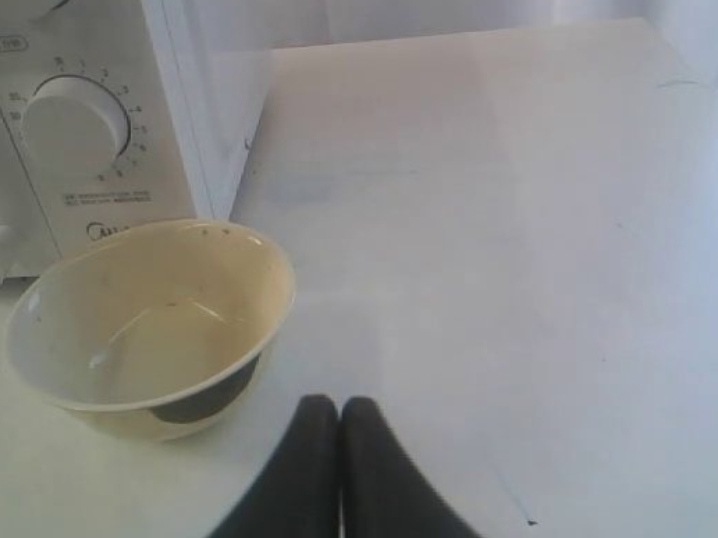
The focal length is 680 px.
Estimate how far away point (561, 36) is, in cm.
66.1
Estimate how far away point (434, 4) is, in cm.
71.7
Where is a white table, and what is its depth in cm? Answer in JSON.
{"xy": [554, 238], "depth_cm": 40.3}
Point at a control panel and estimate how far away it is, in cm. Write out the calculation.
Location: (96, 116)
Edge pixels: (3, 112), (157, 62)
Apparent span = √((157 − 3)² + (112 − 62)²) = 162 px
Physical span ≈ 7.6 cm
Depth = focal length × physical span / apparent span = 680 × 7.6 / 162 = 31.9 cm
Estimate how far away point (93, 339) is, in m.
0.339
